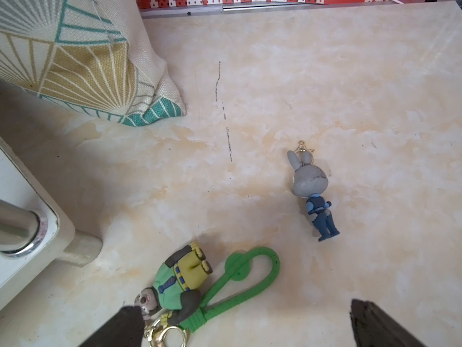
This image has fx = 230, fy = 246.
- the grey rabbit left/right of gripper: right
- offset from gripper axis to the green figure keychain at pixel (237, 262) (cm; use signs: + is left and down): 0.8, 5.3
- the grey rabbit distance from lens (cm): 20.6
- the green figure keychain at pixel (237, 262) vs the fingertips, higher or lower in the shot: higher
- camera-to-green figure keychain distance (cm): 20.0
